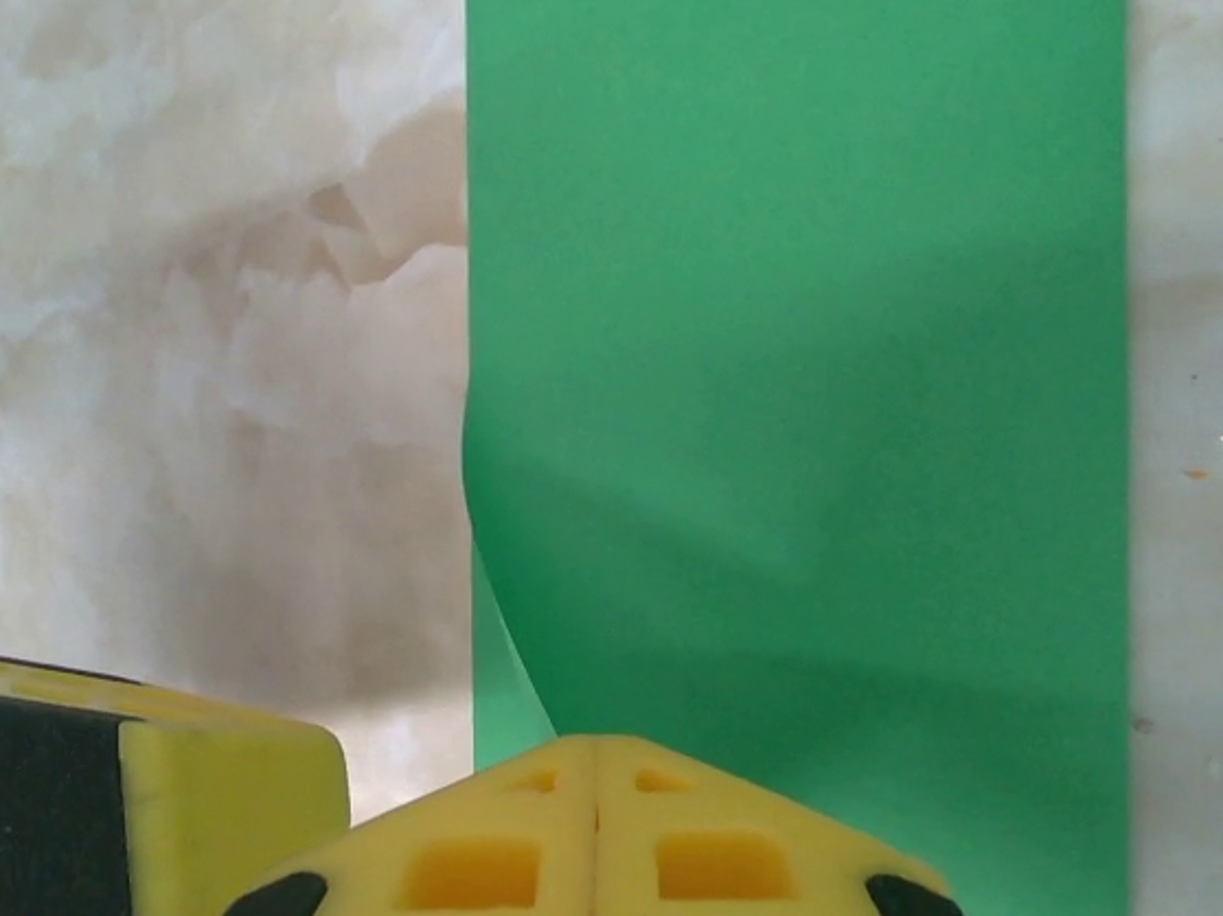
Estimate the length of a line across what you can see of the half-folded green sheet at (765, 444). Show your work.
Real size ~ 9.5 cm
Edges: (465, 444), (1127, 444)
Size in pixels = 1127 - 465 = 662 px
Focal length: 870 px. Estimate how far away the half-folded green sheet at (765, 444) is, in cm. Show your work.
Depth = focal length * real size / size in pixels = 870 * 9.5 / 662 = 12.5 cm
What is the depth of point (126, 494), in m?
0.186
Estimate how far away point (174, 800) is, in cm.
8.4
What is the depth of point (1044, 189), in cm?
10.5
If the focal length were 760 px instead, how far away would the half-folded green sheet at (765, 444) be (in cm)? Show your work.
Depth = focal length * real size / size in pixels = 760 * 9.5 / 662 = 10.9 cm
